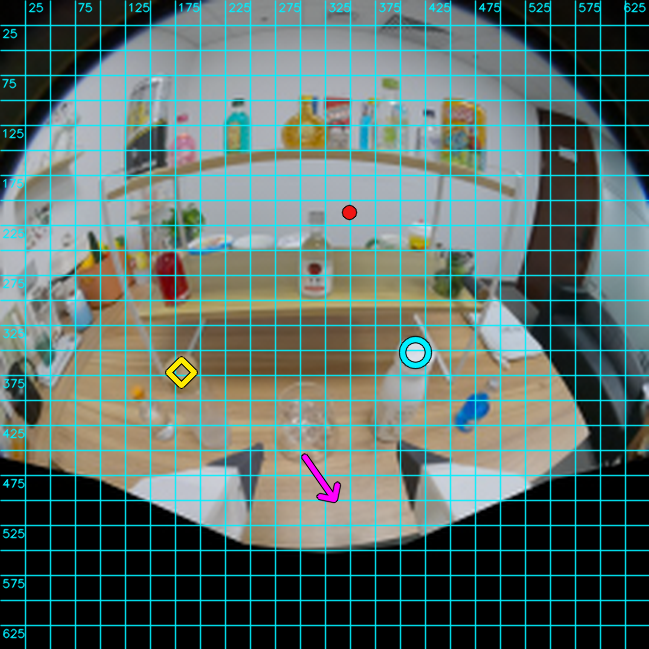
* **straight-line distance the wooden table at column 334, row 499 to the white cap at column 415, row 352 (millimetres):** 198
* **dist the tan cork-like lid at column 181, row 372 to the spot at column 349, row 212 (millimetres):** 2008
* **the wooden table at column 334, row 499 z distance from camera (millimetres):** 250
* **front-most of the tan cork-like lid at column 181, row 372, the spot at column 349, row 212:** tan cork-like lid at column 181, row 372
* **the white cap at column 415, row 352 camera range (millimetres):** 242
